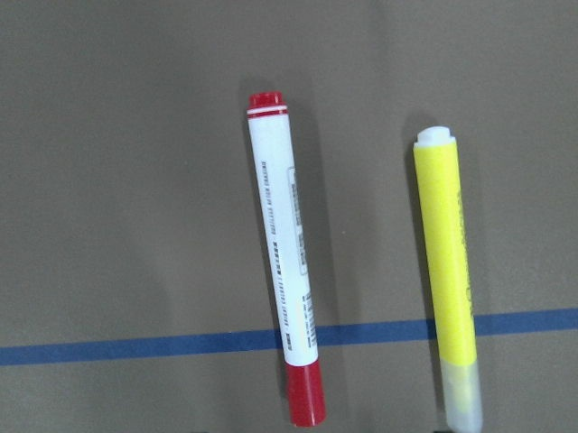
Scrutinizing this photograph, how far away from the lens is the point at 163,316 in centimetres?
19.5

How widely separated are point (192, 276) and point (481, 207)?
5.03 inches

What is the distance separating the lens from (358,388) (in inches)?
7.79

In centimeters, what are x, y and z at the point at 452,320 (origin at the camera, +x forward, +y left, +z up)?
(17.3, -6.8, -4.2)

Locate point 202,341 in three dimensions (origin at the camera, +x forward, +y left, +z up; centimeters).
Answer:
(19.7, 4.0, -5.8)

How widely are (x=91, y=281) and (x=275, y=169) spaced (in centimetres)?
10.3

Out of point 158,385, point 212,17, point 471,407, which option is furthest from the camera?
point 158,385

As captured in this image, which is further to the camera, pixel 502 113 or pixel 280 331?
pixel 280 331

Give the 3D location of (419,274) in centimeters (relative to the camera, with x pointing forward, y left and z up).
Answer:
(18.2, -5.7, -2.5)

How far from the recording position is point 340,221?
0.179 m

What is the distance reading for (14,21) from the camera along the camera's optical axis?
0.545ft

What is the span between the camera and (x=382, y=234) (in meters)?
0.179

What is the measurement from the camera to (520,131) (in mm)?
165

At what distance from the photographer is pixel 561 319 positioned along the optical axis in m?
0.183

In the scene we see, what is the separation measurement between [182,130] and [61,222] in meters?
0.070

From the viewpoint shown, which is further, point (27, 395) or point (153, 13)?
point (27, 395)

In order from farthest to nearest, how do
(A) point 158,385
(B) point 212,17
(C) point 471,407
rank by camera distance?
(A) point 158,385
(C) point 471,407
(B) point 212,17

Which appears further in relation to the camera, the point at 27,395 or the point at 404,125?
the point at 27,395

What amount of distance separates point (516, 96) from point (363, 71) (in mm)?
60

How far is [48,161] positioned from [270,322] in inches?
4.72

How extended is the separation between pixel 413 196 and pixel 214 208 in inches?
3.31

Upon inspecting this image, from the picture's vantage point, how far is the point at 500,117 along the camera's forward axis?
164 mm

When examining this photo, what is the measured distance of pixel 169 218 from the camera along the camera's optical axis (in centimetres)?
18.3
